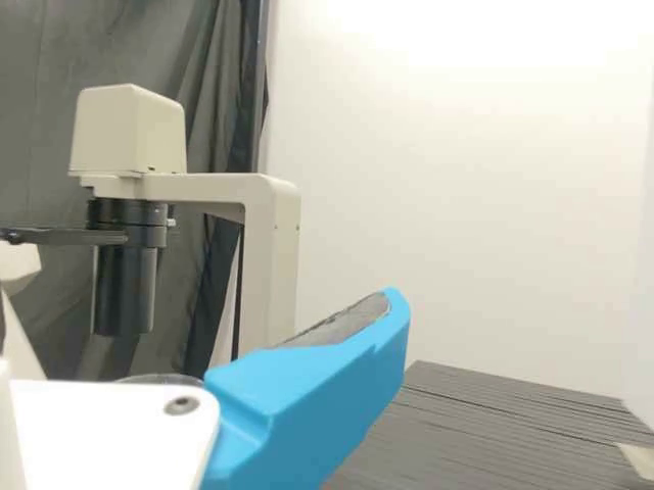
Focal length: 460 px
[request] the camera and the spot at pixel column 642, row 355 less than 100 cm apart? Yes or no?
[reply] yes
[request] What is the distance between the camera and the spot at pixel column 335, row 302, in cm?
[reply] The spot at pixel column 335, row 302 sits about 108.6 cm away.
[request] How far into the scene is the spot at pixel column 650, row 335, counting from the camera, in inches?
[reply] I'd estimate 17.9 in.
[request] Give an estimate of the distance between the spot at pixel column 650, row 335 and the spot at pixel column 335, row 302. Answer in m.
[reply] About 0.700 m.
